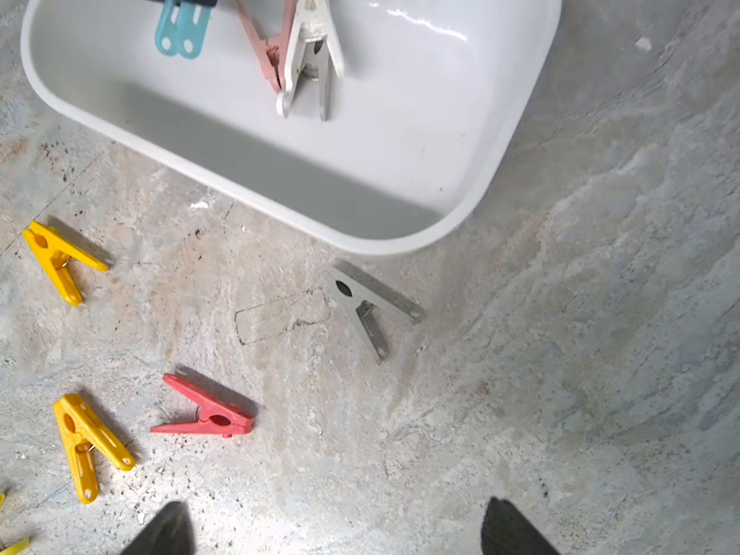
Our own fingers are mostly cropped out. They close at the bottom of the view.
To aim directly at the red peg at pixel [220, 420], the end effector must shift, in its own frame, down.
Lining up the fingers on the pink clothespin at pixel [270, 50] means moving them 3.7 centimetres to the left and 9.6 centimetres up.
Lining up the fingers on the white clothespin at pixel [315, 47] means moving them 0.9 centimetres to the left and 9.7 centimetres up.
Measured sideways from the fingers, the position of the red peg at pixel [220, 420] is 5.9 centimetres to the left.
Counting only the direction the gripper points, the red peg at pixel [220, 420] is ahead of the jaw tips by 11.0 centimetres.
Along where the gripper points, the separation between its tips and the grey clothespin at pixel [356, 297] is 13.8 centimetres.
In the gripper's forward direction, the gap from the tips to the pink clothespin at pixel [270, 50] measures 22.3 centimetres.
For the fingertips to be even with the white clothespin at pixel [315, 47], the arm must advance 22.3 centimetres.
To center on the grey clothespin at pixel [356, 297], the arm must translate right.
